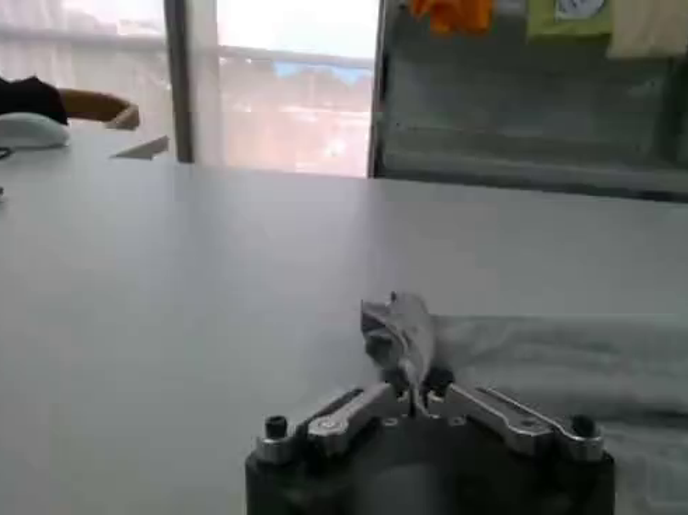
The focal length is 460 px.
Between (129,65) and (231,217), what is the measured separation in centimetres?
158.8

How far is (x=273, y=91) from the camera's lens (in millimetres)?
1674

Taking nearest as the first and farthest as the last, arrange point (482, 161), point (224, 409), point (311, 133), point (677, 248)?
1. point (224, 409)
2. point (677, 248)
3. point (482, 161)
4. point (311, 133)

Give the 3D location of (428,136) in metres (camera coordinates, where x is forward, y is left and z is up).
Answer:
(1.339, -0.248, 0.354)

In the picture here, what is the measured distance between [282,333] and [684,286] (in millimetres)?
318

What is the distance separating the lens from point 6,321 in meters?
0.257

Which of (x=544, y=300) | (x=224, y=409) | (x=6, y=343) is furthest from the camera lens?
(x=544, y=300)

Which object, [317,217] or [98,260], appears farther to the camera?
[317,217]

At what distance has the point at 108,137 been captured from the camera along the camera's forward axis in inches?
28.73

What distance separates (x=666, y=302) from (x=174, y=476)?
0.333 m

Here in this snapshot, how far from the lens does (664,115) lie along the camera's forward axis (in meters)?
1.373

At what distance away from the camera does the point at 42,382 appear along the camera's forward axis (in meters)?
0.213

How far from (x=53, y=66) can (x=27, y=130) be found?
1.375m

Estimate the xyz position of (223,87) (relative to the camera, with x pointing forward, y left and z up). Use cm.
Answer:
(169.4, 42.4, 60.6)

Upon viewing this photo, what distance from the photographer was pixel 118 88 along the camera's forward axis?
1757mm

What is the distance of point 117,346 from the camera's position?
24.1cm

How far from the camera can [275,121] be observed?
1712 millimetres

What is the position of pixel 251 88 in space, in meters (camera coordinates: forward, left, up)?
(1.683, 0.324, 0.600)

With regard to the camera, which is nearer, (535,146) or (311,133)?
(535,146)

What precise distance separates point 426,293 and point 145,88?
1.749 metres

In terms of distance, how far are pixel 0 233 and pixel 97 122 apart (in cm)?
146.8

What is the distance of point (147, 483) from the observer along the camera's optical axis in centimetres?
16.6

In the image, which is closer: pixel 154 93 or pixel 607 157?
pixel 607 157
